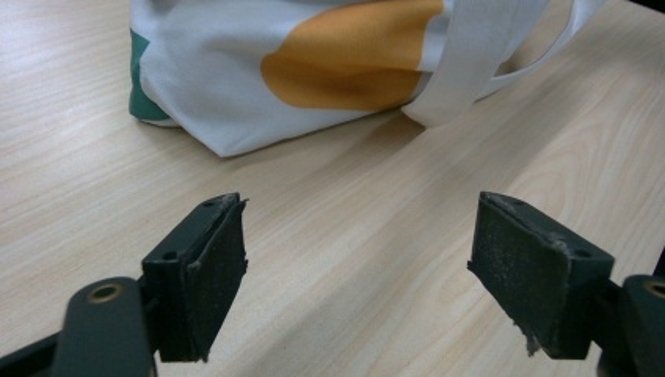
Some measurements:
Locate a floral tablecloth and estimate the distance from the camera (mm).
The camera can't see the floral tablecloth from here.
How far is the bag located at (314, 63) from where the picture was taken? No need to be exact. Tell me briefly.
Close to 153 mm.
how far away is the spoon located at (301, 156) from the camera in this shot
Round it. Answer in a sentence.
This image doesn't seem to have a spoon in it.
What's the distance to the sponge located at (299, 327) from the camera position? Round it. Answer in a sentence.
I can't find the sponge in this picture.
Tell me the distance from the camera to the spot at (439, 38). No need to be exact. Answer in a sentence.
The spot at (439, 38) sits about 156 mm away.
